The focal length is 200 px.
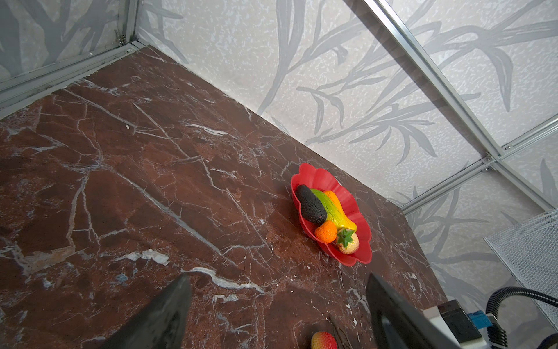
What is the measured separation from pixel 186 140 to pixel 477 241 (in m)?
0.991

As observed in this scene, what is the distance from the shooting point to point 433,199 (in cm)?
87.2

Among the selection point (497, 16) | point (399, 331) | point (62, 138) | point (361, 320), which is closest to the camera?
point (399, 331)

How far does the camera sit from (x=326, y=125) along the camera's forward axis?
2.267 ft

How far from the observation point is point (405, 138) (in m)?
0.722

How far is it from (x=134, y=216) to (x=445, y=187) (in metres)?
1.069

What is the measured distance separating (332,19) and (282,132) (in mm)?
313

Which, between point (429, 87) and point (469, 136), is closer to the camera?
point (429, 87)

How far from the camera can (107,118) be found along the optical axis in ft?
1.043

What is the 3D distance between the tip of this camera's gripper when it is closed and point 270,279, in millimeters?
254

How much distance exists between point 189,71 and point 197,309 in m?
0.534

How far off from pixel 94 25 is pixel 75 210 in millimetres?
424

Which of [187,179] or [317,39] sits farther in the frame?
[317,39]

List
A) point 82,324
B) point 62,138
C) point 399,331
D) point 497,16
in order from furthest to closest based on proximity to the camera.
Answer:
point 497,16 → point 62,138 → point 82,324 → point 399,331

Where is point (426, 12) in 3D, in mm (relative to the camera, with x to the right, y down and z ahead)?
(372, -378, 491)

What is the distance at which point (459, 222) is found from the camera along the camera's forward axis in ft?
2.505

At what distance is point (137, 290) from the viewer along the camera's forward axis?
0.718 feet

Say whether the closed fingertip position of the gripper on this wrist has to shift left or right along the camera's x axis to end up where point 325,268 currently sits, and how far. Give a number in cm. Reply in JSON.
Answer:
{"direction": "right", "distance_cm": 10.0}

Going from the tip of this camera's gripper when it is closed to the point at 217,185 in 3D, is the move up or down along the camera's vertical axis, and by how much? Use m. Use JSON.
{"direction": "up", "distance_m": 0.030}

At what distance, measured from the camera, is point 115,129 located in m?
0.315

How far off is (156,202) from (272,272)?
20.9cm

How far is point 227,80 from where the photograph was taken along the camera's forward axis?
600 mm

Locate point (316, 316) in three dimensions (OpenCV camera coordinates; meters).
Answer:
(0.066, 0.227, 0.332)

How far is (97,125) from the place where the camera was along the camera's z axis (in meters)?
0.302

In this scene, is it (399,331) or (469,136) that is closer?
(399,331)

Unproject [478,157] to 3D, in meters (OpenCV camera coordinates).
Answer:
(0.787, -0.059, 0.768)

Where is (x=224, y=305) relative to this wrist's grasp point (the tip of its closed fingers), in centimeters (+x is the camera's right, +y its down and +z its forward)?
(-7.1, 11.3, 16.6)
